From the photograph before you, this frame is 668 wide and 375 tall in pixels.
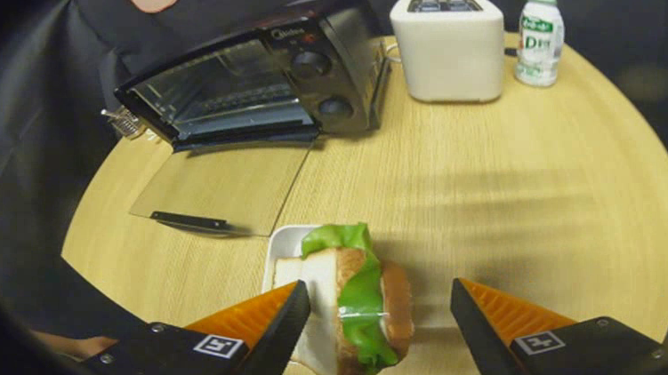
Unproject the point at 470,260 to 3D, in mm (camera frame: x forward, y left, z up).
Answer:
(210, -120, -64)

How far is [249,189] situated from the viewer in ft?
1.099

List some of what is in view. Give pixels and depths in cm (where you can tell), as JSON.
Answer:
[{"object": "bottle", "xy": [540, 38]}, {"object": "table", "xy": [515, 194], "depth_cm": 22.6}, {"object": "white plate", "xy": [288, 247]}]

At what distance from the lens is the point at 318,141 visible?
1.114 feet

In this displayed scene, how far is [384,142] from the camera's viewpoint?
0.310 meters

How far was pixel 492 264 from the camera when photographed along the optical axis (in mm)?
200

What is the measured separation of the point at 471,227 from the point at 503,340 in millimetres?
169

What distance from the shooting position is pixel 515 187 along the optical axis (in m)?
0.230

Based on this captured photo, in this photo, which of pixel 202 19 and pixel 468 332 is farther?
pixel 202 19

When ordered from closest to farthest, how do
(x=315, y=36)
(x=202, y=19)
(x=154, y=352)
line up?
(x=154, y=352)
(x=315, y=36)
(x=202, y=19)

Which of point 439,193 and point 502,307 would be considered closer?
point 502,307

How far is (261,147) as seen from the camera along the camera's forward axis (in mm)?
371

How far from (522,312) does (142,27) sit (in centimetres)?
106.4

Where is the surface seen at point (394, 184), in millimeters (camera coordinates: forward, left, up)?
(278, -60, 3)

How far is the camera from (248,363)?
0.072 m

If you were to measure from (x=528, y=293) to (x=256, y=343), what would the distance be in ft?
0.719

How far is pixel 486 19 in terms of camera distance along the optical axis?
20.6 centimetres

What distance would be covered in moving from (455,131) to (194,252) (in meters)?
0.345
